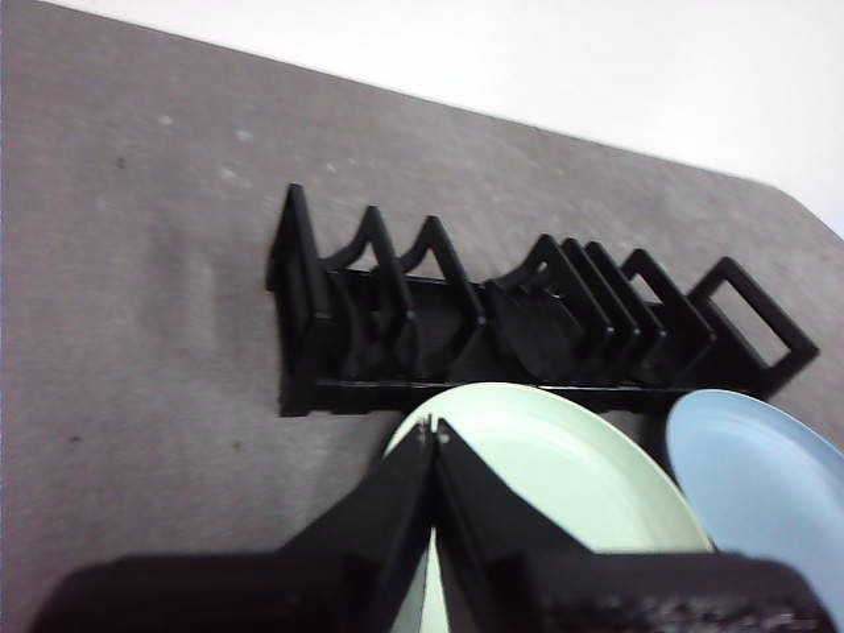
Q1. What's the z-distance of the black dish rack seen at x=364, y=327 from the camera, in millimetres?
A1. 388 millimeters

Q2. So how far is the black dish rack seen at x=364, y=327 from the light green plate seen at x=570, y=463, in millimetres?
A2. 157 millimeters

